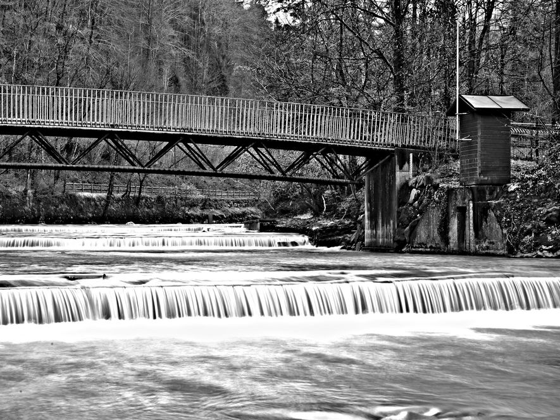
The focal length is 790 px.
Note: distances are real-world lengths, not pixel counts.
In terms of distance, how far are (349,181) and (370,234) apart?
7.99ft

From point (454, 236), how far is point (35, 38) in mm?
37534

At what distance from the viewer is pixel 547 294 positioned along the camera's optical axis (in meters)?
16.6

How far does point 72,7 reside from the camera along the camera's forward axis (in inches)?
2306

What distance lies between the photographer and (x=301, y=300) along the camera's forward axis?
15334mm

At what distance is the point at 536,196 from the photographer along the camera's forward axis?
2430 cm

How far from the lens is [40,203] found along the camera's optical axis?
172ft

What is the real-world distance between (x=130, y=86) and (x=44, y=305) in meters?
49.4

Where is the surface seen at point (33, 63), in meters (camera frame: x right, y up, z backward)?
(-16.91, 10.07, -53.96)

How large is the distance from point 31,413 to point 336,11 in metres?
31.5

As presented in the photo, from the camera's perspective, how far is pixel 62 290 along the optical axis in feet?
46.6

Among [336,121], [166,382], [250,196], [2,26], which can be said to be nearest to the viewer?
[166,382]

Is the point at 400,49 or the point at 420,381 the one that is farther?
the point at 400,49

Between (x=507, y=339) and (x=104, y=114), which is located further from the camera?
(x=104, y=114)

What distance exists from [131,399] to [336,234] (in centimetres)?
2634

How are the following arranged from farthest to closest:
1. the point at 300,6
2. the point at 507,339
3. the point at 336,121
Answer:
the point at 300,6
the point at 336,121
the point at 507,339

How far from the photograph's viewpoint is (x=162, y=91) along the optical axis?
222 feet

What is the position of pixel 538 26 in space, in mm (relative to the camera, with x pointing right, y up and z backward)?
(11368, 8048, -34760)

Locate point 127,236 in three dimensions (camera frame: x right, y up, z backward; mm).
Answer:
(-6530, -1151, -33676)

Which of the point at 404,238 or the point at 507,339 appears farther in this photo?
the point at 404,238

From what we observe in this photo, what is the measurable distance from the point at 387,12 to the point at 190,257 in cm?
1872

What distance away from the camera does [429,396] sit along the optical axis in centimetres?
864

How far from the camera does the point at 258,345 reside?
12.1 metres
